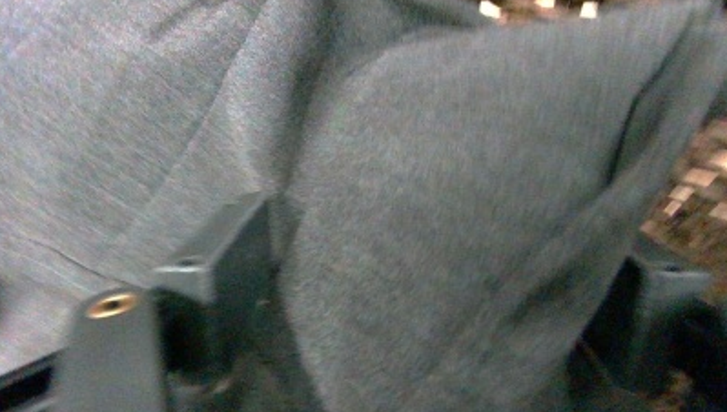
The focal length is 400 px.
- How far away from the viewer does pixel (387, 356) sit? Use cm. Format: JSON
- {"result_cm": 7.8}
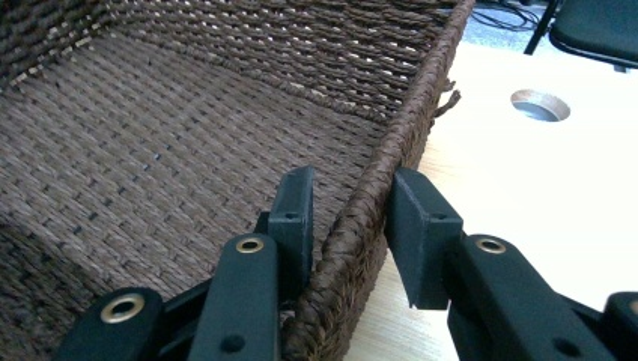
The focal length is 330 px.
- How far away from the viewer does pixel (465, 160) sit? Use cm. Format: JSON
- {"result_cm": 25.4}
